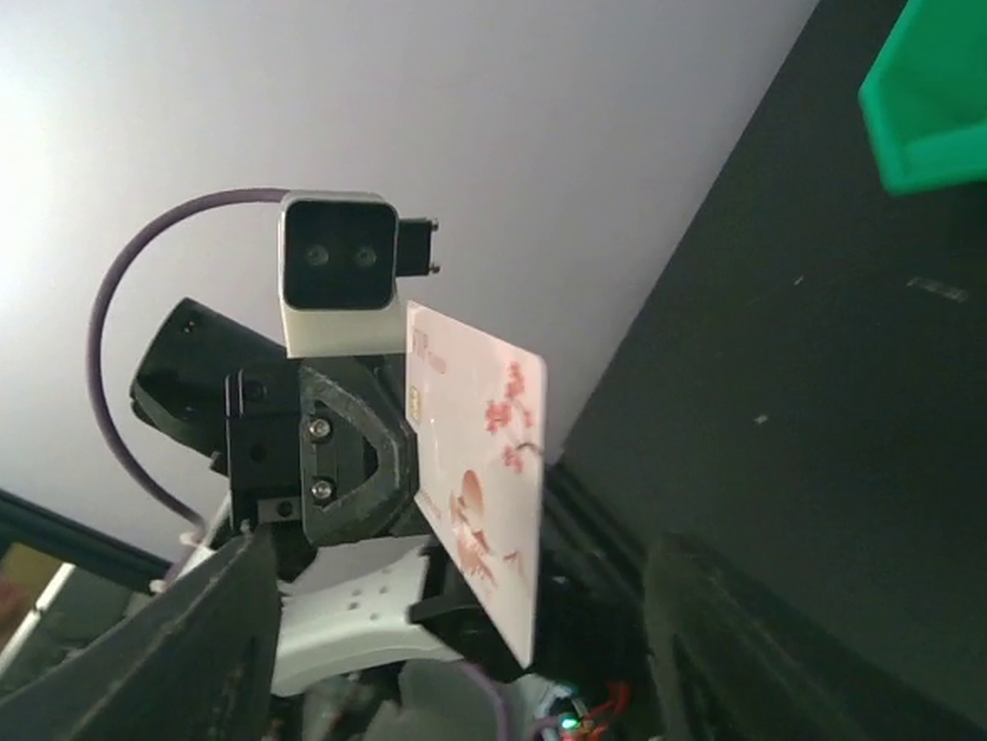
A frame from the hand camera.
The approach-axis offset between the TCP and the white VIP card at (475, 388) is 1.7 inches.
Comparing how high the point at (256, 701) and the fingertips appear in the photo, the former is lower.
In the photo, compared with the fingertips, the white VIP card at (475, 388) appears higher.
